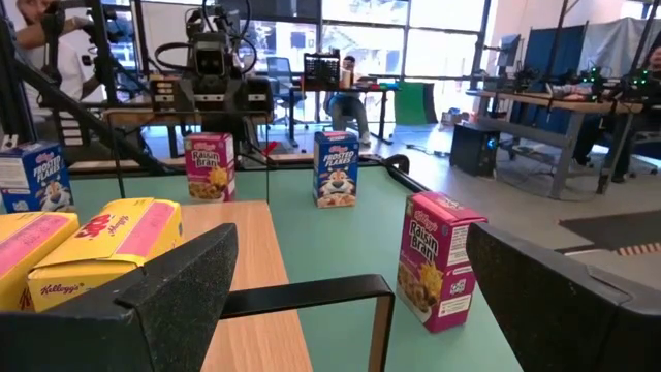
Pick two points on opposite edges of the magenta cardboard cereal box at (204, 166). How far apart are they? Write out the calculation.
Actual size ≈ 8.3 cm
Opposite edges: (186, 168), (234, 165)
Apparent size = √((234 - 186)² + (168 - 165)²) = 48 px
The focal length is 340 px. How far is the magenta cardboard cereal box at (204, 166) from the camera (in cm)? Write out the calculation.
Depth = focal length · actual size / apparent size = 340 · 8.3 / 48 = 58.8 cm
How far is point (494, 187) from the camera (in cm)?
337.5
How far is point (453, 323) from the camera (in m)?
0.337
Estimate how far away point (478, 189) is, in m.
3.295
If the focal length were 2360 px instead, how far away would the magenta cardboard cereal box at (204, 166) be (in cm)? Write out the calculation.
Depth = focal length · actual size / apparent size = 2360 · 8.3 / 48 = 408.1 cm
